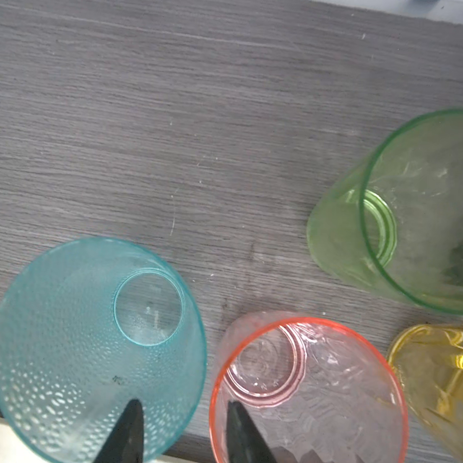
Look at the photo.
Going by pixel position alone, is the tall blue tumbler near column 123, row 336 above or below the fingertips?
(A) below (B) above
B
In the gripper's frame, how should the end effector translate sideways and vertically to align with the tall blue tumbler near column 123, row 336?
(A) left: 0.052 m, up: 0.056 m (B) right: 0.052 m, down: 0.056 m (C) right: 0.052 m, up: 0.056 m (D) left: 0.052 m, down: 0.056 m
D
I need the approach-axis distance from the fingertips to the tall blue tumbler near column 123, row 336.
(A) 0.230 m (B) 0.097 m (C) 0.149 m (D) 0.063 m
B
